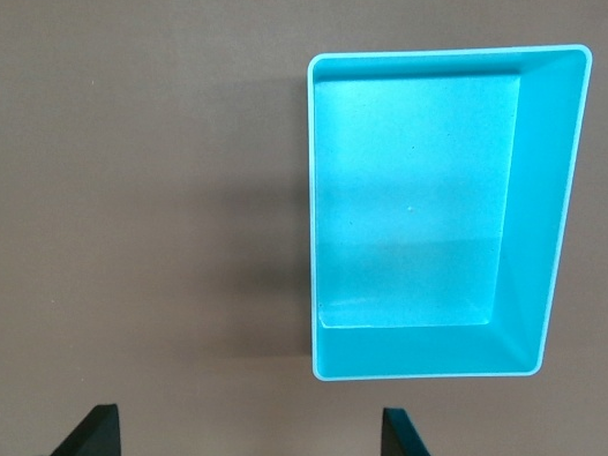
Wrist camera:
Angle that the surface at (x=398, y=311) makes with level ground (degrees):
1
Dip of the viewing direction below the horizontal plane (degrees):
75
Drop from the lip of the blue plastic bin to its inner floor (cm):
9.7
